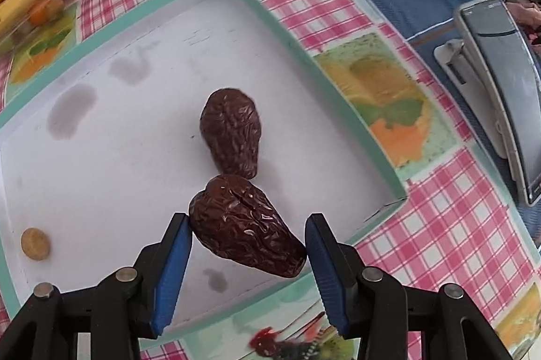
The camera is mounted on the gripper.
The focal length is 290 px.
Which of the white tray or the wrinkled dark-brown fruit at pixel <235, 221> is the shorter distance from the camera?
The wrinkled dark-brown fruit is nearer.
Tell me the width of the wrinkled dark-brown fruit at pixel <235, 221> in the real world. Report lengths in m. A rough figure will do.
Around 0.03 m, I'd say.
